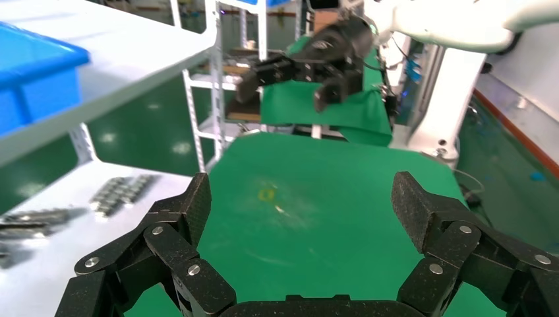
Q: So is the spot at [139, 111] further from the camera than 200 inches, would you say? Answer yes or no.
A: no
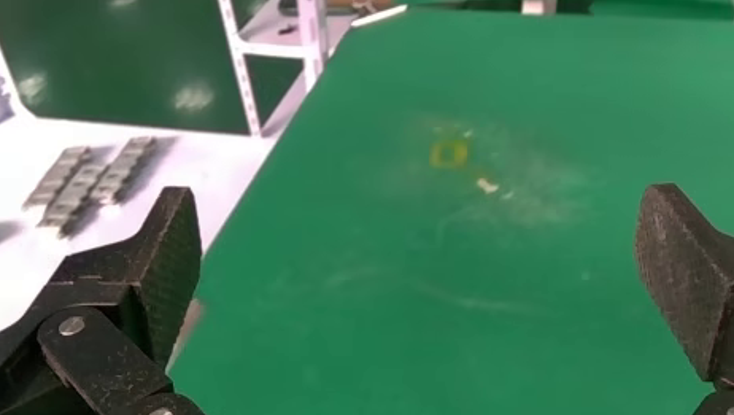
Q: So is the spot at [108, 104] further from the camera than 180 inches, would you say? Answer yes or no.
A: no
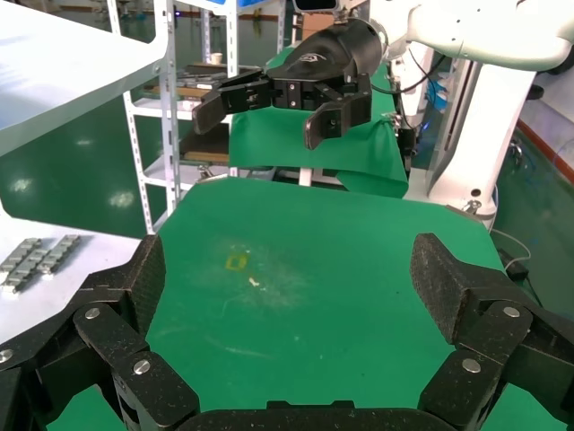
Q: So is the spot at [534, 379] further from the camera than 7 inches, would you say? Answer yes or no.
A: no
